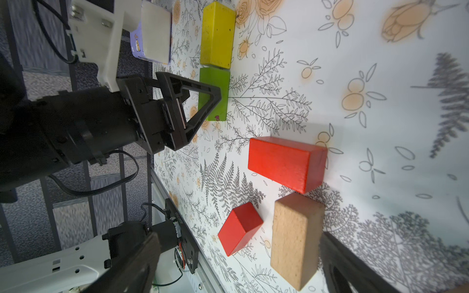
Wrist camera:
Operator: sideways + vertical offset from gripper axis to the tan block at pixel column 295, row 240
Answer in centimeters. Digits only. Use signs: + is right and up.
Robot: (4.4, -2.7)
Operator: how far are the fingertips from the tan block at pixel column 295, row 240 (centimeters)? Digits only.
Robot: 5.5
